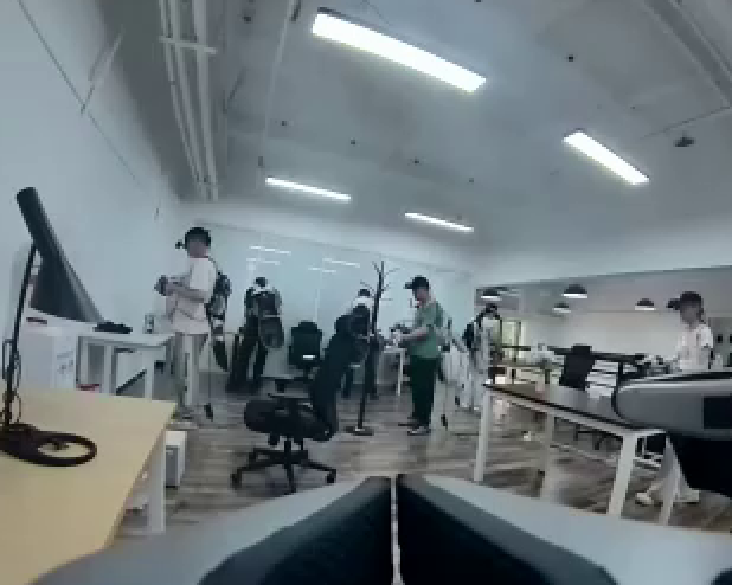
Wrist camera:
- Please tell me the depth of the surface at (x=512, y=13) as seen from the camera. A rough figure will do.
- Maybe 2.41 metres.
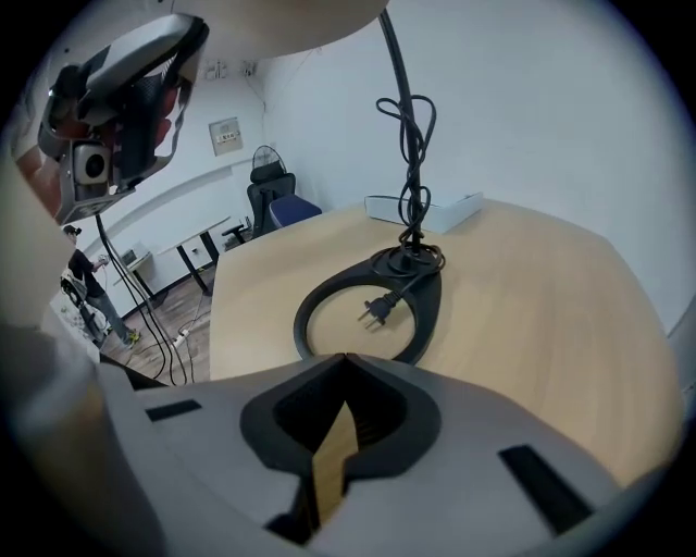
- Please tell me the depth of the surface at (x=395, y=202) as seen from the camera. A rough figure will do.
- Maybe 0.38 metres.
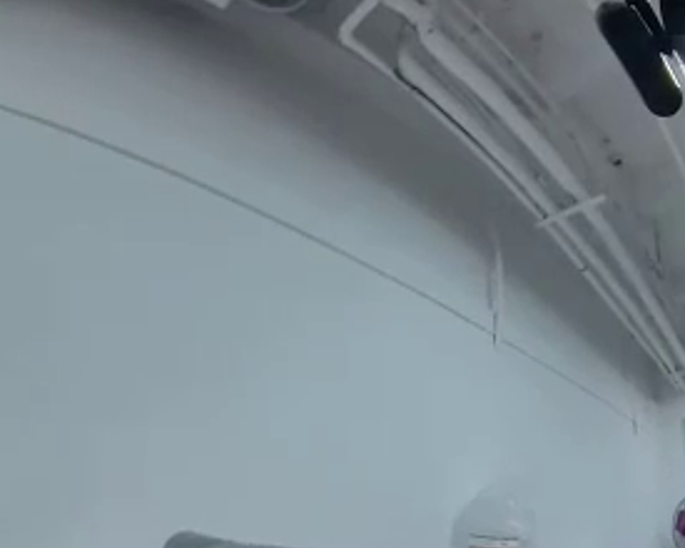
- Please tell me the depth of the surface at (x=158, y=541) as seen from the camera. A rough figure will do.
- Maybe 0.73 metres.
